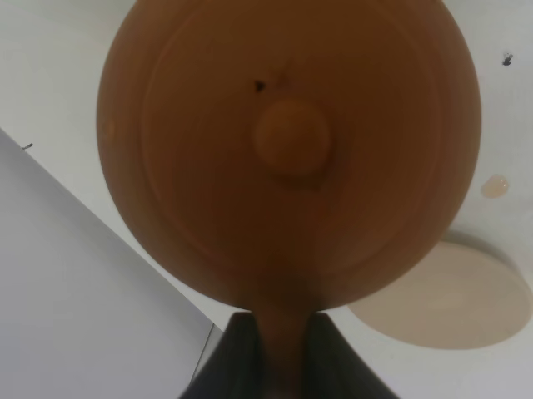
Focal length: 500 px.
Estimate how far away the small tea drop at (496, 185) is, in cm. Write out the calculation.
True size ≈ 1.1 cm
Endpoints: (486, 197), (504, 178)
Apparent size = √((504 - 486)² + (197 - 178)²) = 26 px
Distance = focal length · true size / apparent size = 500 · 1.1 / 26 = 21.2 cm
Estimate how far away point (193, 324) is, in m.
0.36
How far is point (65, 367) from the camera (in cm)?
31.8
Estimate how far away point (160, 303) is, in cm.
34.4
